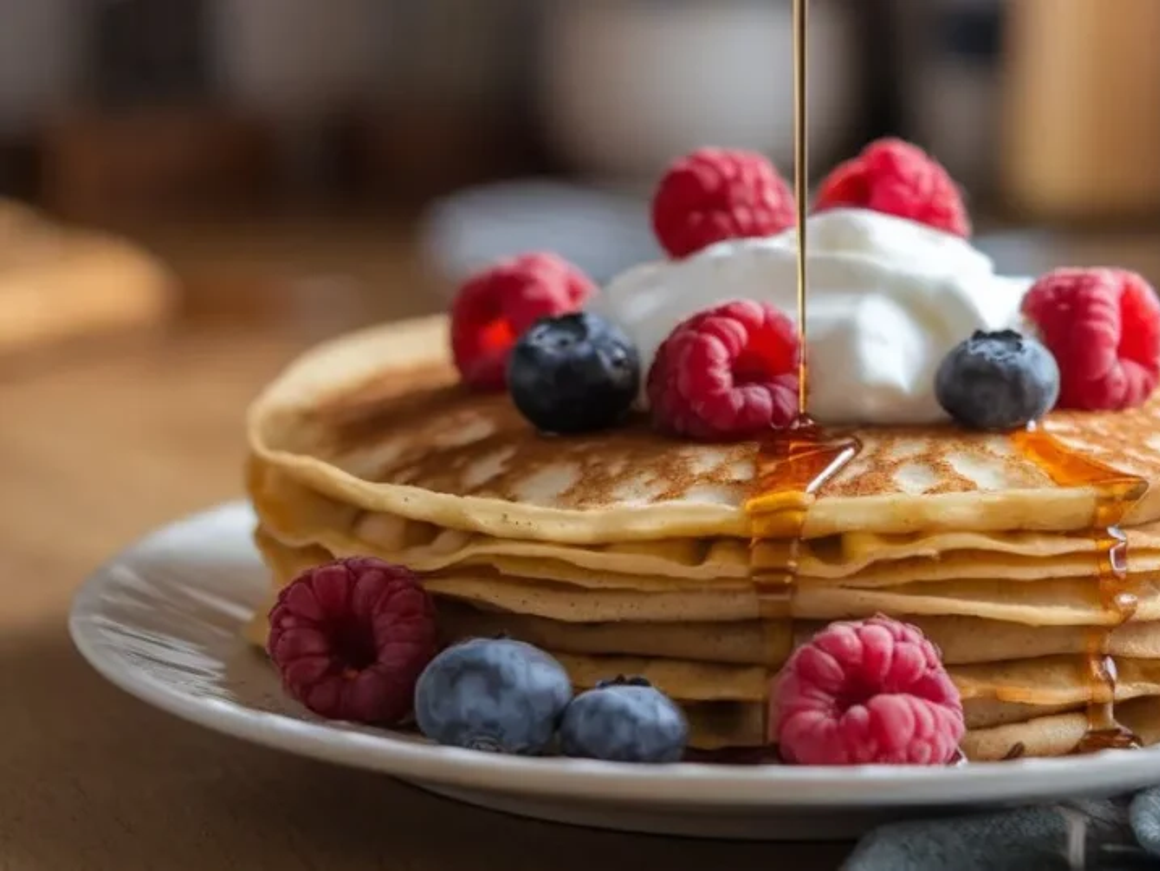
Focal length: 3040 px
From this photo, how wide is the red raspberry seen at (x=867, y=698)? [cm] Leave out the unit.
=> 2.1
Give me the depth of the whipped cream dollop seen at (x=848, y=306). [cm] Leave out the unit.
=> 40.1
The whipped cream dollop seen at (x=848, y=306) from the red raspberry seen at (x=867, y=698), distance? [cm] Leave out the unit.
=> 7.7
What's the physical length of the whipped cream dollop seen at (x=848, y=306)? [cm] Leave out the unit.
=> 5.6
Please estimate the real-world length of the blueberry seen at (x=492, y=696), taking its longest visible dimension. [cm] Leave out the unit.
=> 1.7
